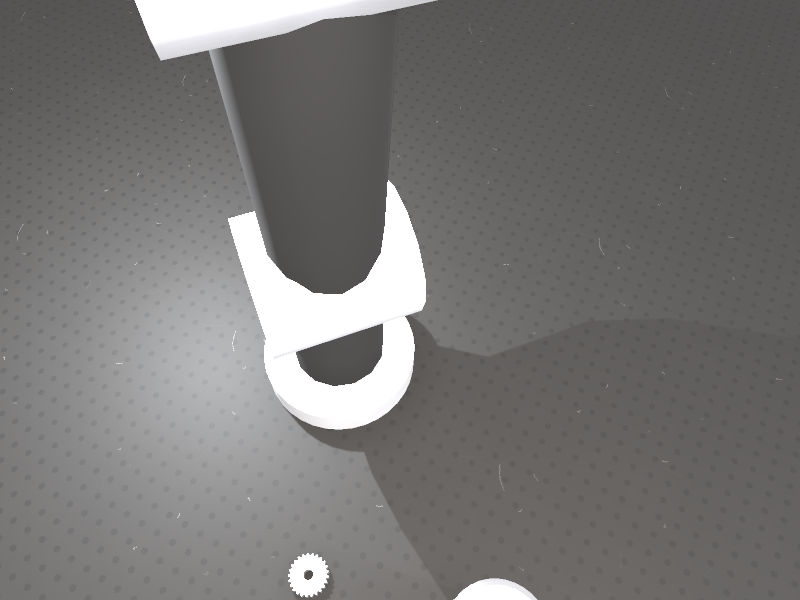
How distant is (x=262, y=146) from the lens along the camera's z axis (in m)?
0.267

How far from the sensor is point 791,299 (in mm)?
626

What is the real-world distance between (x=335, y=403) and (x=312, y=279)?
0.179 m

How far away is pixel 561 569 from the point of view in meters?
0.488

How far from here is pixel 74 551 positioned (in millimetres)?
489

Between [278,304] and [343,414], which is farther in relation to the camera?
[343,414]

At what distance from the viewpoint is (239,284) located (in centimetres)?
62.5

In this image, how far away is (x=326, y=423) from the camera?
0.530 meters

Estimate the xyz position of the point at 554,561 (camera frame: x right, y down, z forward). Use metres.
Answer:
(0.125, 0.212, 0.491)

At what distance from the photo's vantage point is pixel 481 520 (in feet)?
1.662

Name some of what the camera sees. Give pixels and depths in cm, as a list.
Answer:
- gear (315, 581): 47.4 cm

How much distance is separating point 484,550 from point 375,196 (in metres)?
0.321

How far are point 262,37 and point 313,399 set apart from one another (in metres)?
0.364

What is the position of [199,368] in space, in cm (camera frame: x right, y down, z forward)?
(-19.1, 6.5, 57.5)

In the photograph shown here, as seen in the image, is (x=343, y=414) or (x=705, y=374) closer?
(x=343, y=414)

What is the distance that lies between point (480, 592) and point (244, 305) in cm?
36.3

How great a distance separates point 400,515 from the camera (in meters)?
0.507

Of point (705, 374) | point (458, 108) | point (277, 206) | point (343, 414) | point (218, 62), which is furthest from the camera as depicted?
point (458, 108)
